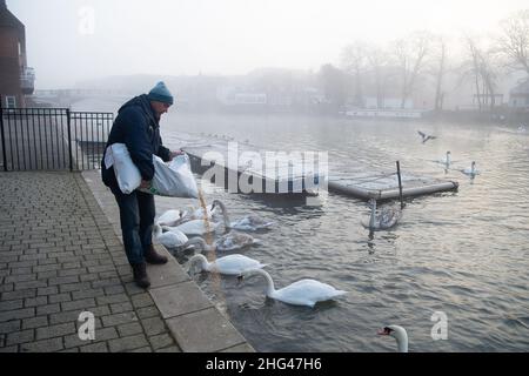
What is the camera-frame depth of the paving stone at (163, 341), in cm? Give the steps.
Edge pixels: (150, 342), (173, 342)
Real size across the line of sight ≈ 20.8 cm
Size in pixels = 173 - 150 = 23 px
Focal length ≈ 440 px
Distance = focal length × real size / size in pixels = 440 × 20.8 / 23 = 397.9 cm
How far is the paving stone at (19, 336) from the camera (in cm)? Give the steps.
Edge pixels: (5, 339), (34, 335)
Real size across the line of sight ≈ 25.1 cm
Size in pixels = √((34 - 5)² + (339 - 335)²) = 29 px
Distance = focal length × real size / size in pixels = 440 × 25.1 / 29 = 380.8 cm
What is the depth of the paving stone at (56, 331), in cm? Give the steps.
Edge pixels: (37, 334), (75, 327)
Real size across the line of sight ≈ 34.9 cm
Size in pixels = √((75 - 37)² + (334 - 327)²) = 39 px
Distance = focal length × real size / size in pixels = 440 × 34.9 / 39 = 393.7 cm
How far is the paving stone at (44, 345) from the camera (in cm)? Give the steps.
Edge pixels: (20, 349), (62, 343)
Real size across the line of sight ≈ 35.8 cm
Size in pixels = √((62 - 20)² + (349 - 343)²) = 42 px
Distance = focal length × real size / size in pixels = 440 × 35.8 / 42 = 375.0 cm
